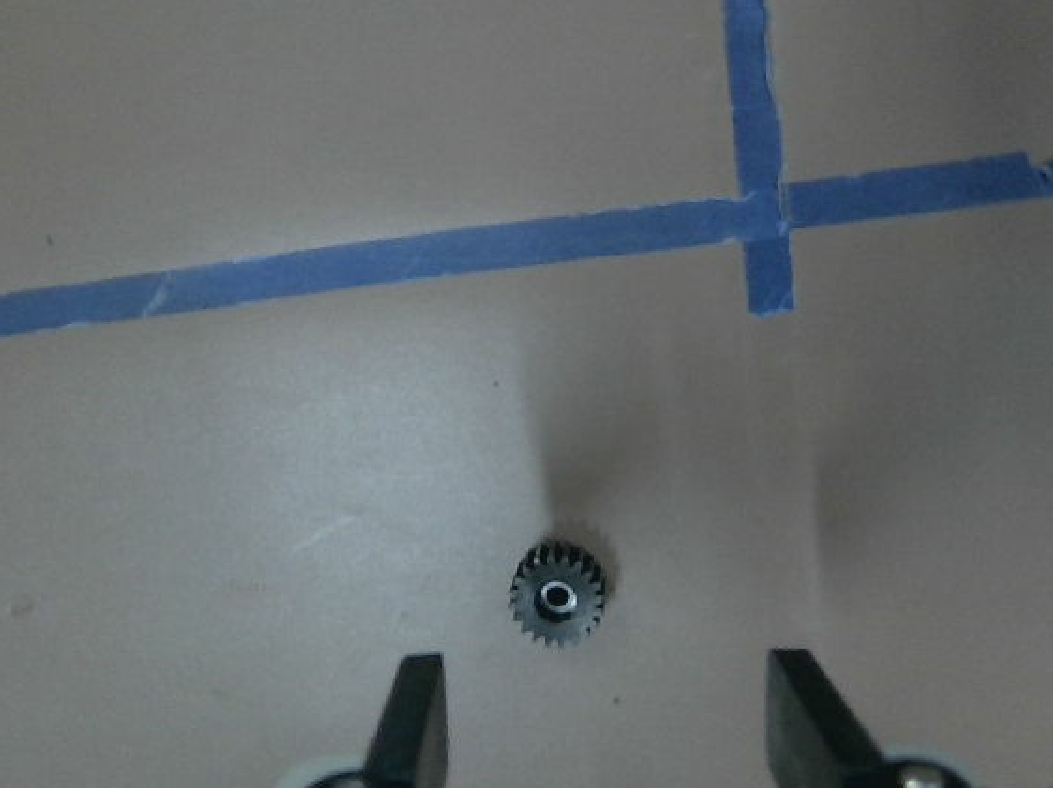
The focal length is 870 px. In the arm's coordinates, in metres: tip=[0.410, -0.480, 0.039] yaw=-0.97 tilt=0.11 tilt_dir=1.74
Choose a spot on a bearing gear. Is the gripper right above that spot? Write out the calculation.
Bearing gear: pixel (559, 584)
Going straight down, the gripper lands at: (610, 616)
Offset right in the picture: about -0.010 m
Offset up in the picture: about 0.010 m
Picture right, in the arm's axes = (cos(yaw), sin(yaw)) = (cos(-0.97), sin(-0.97)) = (0.565, -0.825)
Picture up, in the arm's axes = (-sin(yaw), cos(yaw)) = (0.825, 0.565)
Move = offset right * picture right + offset up * picture up = -0.010 * (0.565, -0.825) + 0.010 * (0.825, 0.565) = (0.003, 0.014) m
Target = tip + move = (0.410, -0.480) + (0.003, 0.014) = (0.413, -0.466) m
Distance to move = sqrt(0.003^2 + 0.014^2) = 0.014 m
Lined up (within 0.02 m)? 0.014 < 0.02, so yes
